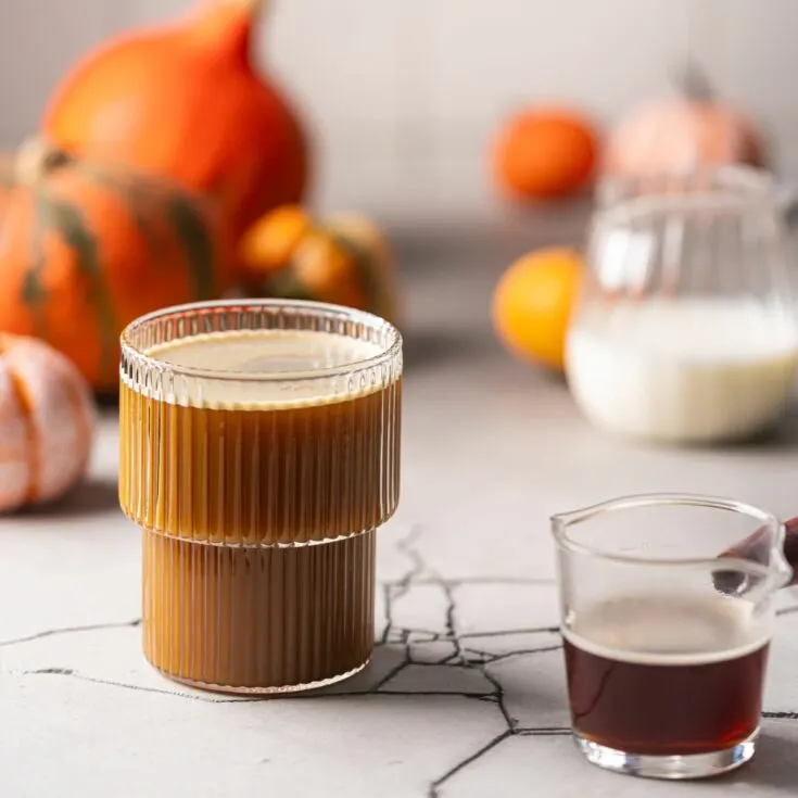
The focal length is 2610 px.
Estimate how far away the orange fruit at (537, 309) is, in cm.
106.3
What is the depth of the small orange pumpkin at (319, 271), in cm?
109.5
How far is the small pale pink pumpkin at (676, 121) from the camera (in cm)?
144.5
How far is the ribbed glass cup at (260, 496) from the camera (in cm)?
73.3
